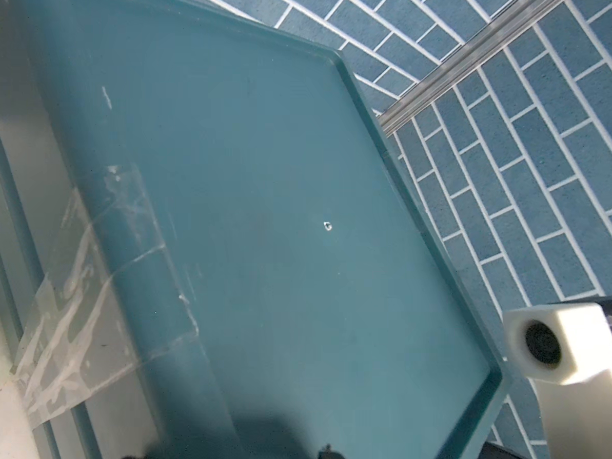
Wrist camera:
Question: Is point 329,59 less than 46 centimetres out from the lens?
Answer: Yes.

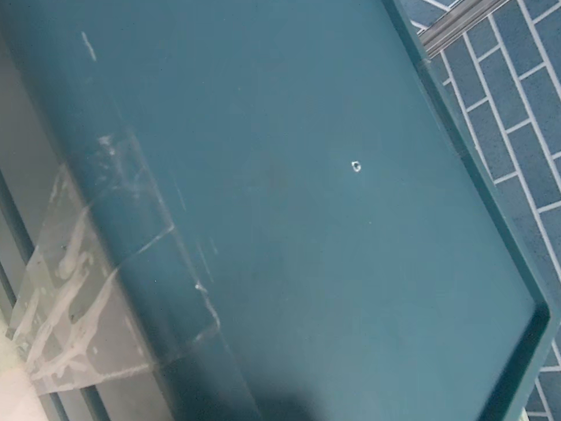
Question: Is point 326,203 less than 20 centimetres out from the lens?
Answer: Yes.

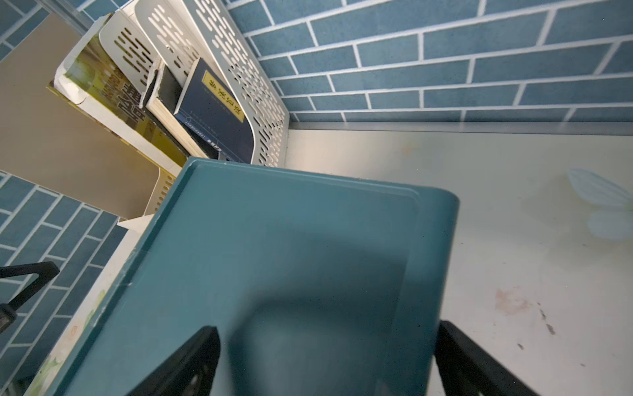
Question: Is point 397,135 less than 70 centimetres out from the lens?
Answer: Yes.

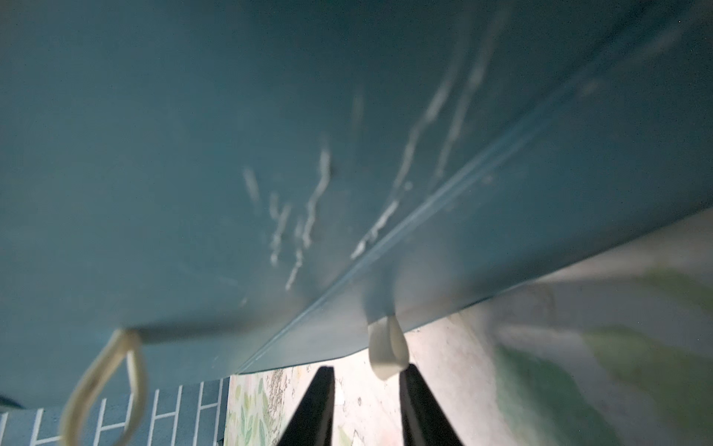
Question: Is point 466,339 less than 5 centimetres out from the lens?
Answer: No.

